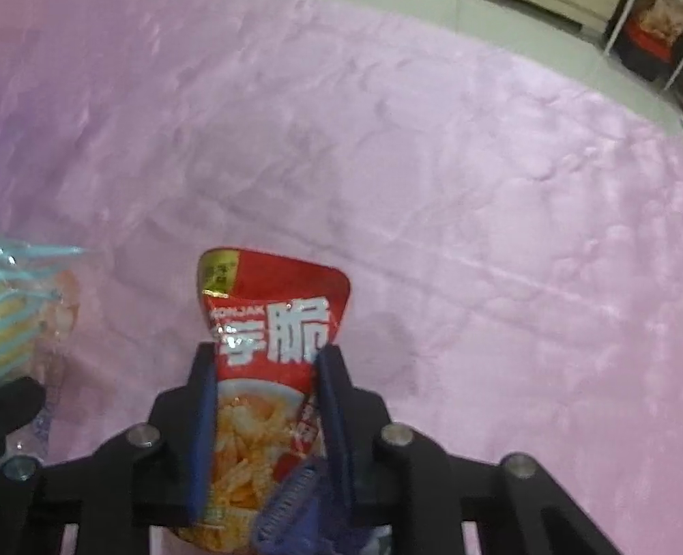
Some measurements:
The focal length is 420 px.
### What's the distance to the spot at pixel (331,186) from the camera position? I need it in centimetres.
roughly 18.9 centimetres

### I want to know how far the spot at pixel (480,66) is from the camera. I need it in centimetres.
roughly 24.2 centimetres

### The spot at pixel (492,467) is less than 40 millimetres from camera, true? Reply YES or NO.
NO

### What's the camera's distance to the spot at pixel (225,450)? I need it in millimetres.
roughly 106 millimetres

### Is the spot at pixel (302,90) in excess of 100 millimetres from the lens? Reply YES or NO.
YES

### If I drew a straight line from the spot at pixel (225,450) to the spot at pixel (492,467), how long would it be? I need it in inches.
roughly 2.8 inches

